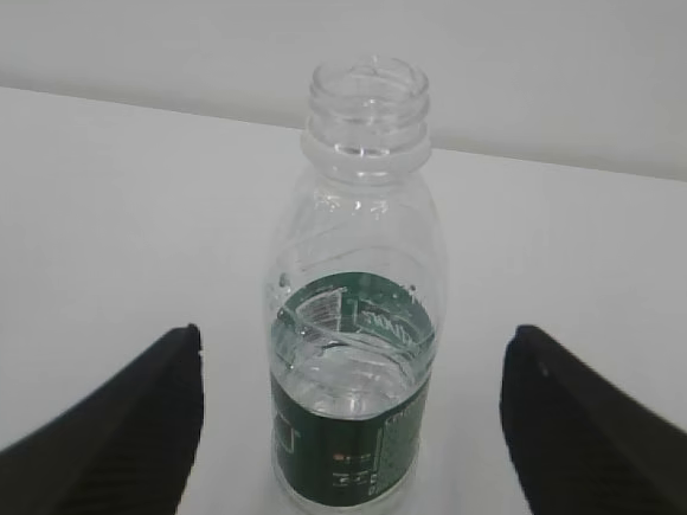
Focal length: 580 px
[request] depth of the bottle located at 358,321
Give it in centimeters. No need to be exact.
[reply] 18
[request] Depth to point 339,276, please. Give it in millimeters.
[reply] 174
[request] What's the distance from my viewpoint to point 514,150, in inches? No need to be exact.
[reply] 18
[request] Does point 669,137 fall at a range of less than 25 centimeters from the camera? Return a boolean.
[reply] false
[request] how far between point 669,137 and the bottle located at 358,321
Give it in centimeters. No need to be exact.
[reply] 37
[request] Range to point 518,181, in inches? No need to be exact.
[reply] 17
